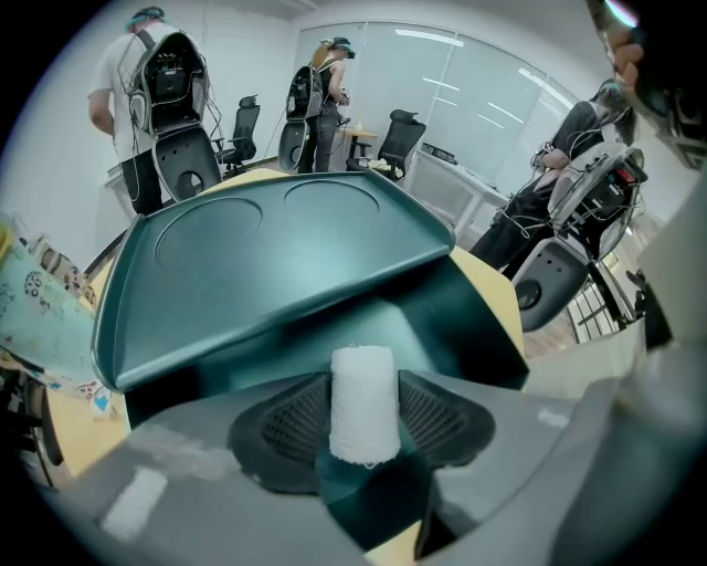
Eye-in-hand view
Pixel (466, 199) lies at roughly 1.88 m from the camera.
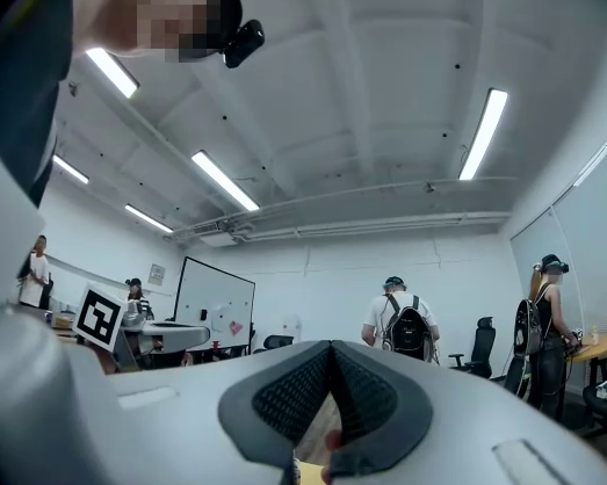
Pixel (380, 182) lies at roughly 2.96 m from the camera.
